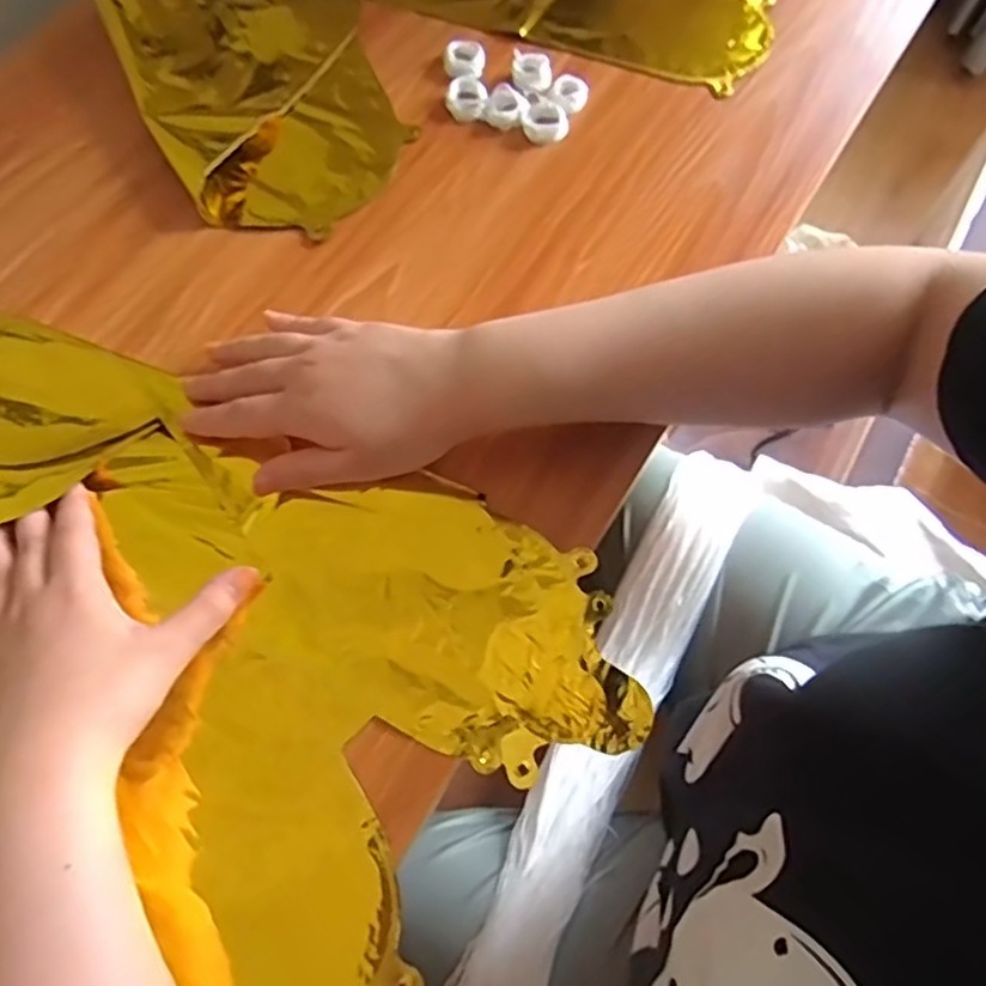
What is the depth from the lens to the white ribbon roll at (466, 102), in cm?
51.8
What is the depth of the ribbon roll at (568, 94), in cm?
51.9
